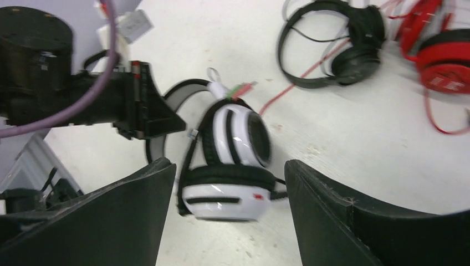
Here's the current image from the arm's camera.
From the camera's view, which side of the black headphones at x=352, y=64, right or left, is nearer to the gripper? Answer: left
Suppose someone exchanges the positions of the red headphones at x=443, y=66 and the black headphones at x=352, y=64; where would the black headphones at x=352, y=64 sit relative to the red headphones at x=443, y=66 in the photo, right or left? Answer: right
Suppose a light puff of air blows the red headphones at x=443, y=66 slightly toward the camera's right. Do the red headphones at x=443, y=66 and the earcup at x=238, y=138 end up further apart or closer together? Answer: further apart
